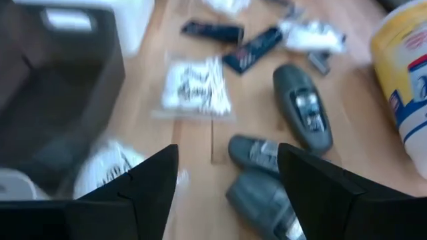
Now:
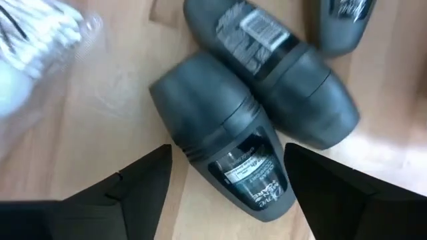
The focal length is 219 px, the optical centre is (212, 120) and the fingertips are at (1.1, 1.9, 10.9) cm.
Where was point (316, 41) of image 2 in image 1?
[307, 147]
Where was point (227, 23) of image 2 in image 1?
[253, 152]
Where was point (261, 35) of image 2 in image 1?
[274, 152]
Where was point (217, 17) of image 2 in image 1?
[248, 150]
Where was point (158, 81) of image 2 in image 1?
[230, 189]
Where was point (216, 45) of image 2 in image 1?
[253, 164]
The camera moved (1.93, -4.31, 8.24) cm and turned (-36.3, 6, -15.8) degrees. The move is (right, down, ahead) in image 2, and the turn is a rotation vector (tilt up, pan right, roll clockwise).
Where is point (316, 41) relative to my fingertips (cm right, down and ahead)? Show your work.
Match in image 1: (307, 147)
Lens distortion: small
With the camera's turn undone = (307, 147) rotated by (36.3, -6, 15.8) degrees = (297, 27)
Parallax in x = 297 - 316 = -19 px
Pixels from centre = 297 - 212 = 85 px
Depth = (focal length · move right - pixels from centre · move ahead) / parallax = (219 · 1.93 - 85 · 8.24) / (-19) = (422.67 - 700.4) / (-19) = -277.73 / (-19) = 14.6 cm
Right of the camera = (x - centre x) · depth / focal length = (316 - 212) · 14.6 / 219 = 6.9 cm
Down from the camera = (y - centre y) · depth / focal length = (41 - 120) · 14.6 / 219 = -5.3 cm
From the fingertips = (right, down, depth) - fingertips = (6.9, -5.3, 14.6) - (1.1, 1.9, 10.9) = (5.8, -7.2, 3.7) cm
Would the fingertips close on that exact spot? no
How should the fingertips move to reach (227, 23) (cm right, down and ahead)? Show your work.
Match in image 1: (253, 152)
Lens distortion: small
With the camera's turn undone = (253, 152) rotated by (36.3, -6, 15.8) degrees = (242, 14)
Parallax in x = 242 - 227 = 15 px
Pixels from centre = 242 - 212 = 30 px
Depth = (focal length · move right - pixels from centre · move ahead) / parallax = (219 · 1.93 - 30 · 8.24) / 15 = (422.67 - 247.2) / 15 = 175.47 / 15 = 11.7 cm
Right of the camera = (x - centre x) · depth / focal length = (227 - 212) · 11.7 / 219 = 0.8 cm
Down from the camera = (y - centre y) · depth / focal length = (23 - 120) · 11.7 / 219 = -5.2 cm
From the fingertips = (right, down, depth) - fingertips = (0.8, -5.2, 11.7) - (1.1, 1.9, 10.9) = (-0.3, -7.1, 0.8) cm
Would the fingertips close on that exact spot? no
